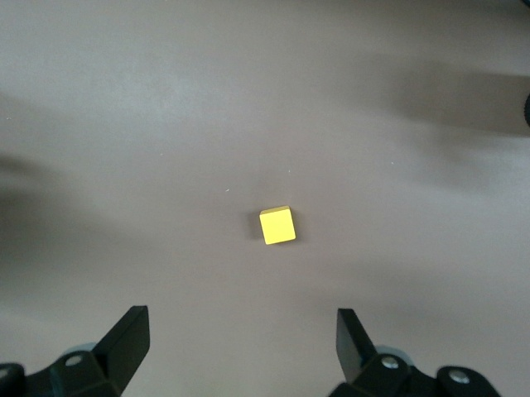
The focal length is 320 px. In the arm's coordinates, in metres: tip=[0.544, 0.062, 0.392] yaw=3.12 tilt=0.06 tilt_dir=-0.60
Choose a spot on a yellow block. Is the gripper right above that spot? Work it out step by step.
Yellow block: pixel (277, 219)
Going straight down, the gripper lands at: (270, 219)
Error right in the image ~ 0.011 m
Error up in the image ~ 0.000 m
Image right, in the arm's axes = (cos(yaw), sin(yaw)) = (cos(3.12), sin(3.12)) = (-1.000, 0.022)
Image up, in the arm's axes = (-sin(yaw), cos(yaw)) = (-0.022, -1.000)
Move = error right * image right + error up * image up = 0.011 * (-1.000, 0.022) + 0.000 * (-0.022, -1.000) = (-0.011, 0.000) m
Goal = tip + move = (0.544, 0.062) + (-0.011, 0.000) = (0.533, 0.062) m
Distance to move = sqrt((-0.011)**2 + 0.000**2) = 0.011 m
Lined up (within 0.02 m)? 0.011 < 0.02, so yes
